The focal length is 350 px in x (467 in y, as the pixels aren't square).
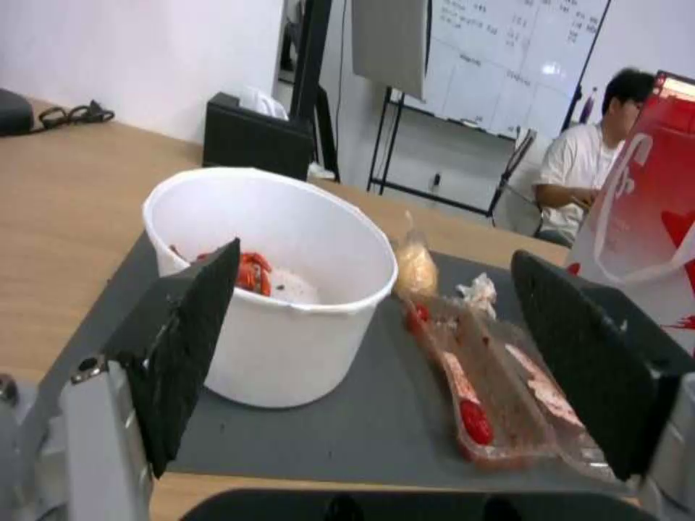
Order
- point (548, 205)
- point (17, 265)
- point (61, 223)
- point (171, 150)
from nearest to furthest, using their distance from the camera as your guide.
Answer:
1. point (17, 265)
2. point (61, 223)
3. point (171, 150)
4. point (548, 205)

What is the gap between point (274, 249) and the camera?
443 mm

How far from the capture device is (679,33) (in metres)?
3.092

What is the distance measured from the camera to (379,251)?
0.373 metres

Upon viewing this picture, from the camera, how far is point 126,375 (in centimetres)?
7.4

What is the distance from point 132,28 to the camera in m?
0.694

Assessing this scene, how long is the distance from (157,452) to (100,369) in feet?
0.062

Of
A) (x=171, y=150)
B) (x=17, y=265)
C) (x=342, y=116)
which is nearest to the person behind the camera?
(x=17, y=265)

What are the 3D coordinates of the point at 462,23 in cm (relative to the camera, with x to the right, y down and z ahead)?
(92.3, -142.1, 278.1)

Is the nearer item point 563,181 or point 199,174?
point 199,174

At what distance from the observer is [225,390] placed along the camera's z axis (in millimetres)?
289

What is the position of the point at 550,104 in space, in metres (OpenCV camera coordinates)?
(1.850, -1.070, 3.170)

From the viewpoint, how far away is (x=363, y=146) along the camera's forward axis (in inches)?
123.67

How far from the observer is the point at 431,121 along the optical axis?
3.142m

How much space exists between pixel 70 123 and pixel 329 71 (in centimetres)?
245.3

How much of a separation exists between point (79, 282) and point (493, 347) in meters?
0.450

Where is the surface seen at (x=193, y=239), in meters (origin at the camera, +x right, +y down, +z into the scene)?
(-0.166, -0.018, 0.380)

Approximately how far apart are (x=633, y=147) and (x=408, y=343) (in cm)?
35.2

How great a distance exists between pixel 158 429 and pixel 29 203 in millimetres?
501

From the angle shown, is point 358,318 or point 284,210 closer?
point 358,318

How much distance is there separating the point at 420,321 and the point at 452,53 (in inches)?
113.23

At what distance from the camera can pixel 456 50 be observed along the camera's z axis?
285.8 centimetres

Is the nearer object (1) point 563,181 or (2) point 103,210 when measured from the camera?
(2) point 103,210
